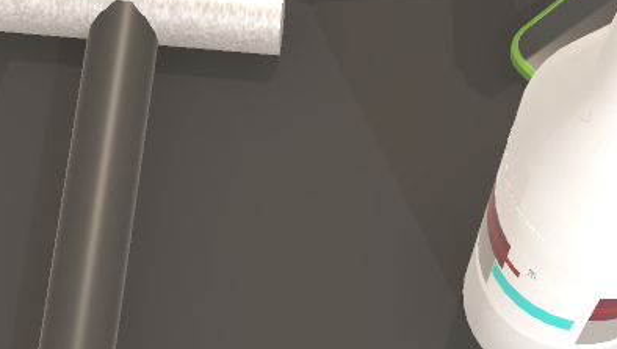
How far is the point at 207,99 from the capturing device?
600mm

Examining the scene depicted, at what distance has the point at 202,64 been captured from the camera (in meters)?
0.605

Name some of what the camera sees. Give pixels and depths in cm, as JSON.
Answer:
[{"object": "hammer", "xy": [102, 177], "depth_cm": 56.0}]

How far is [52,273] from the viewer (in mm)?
554

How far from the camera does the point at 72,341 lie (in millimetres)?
538

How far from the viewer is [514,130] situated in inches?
17.80
